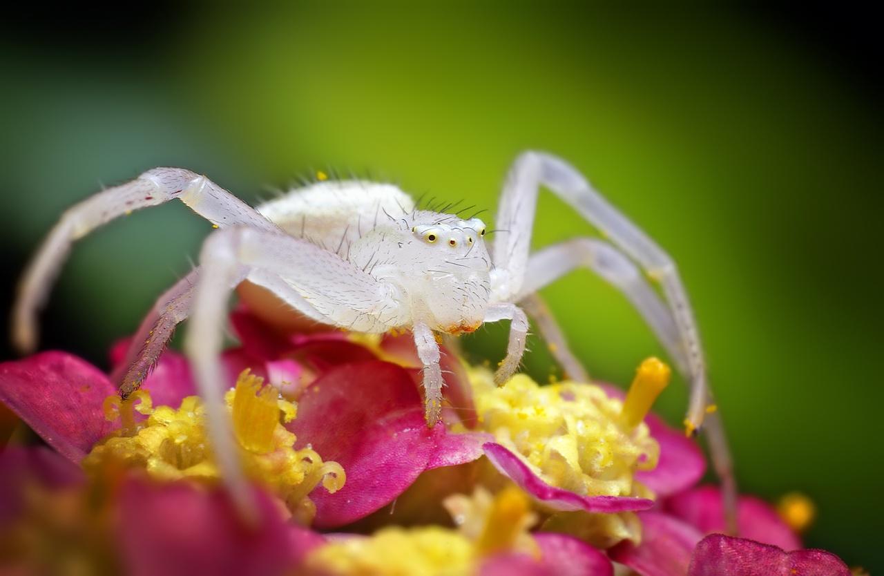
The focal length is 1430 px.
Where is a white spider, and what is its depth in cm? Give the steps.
Location: (379, 274)
Edge pixels: (34, 263), (681, 284)
Span in the image = sqrt((681 - 34)^2 + (284 - 263)^2) = 647 px
Actual span: about 1.3 cm
Depth = focal length * actual span / span in the image = 1430 * 1.3 / 647 = 2.9 cm
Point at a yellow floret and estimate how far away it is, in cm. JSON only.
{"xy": [193, 452], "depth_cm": 2.7}
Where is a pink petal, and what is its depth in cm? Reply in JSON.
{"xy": [370, 436], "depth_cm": 2.8}
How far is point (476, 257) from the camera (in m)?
0.030
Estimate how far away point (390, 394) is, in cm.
2.8
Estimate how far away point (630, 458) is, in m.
0.029
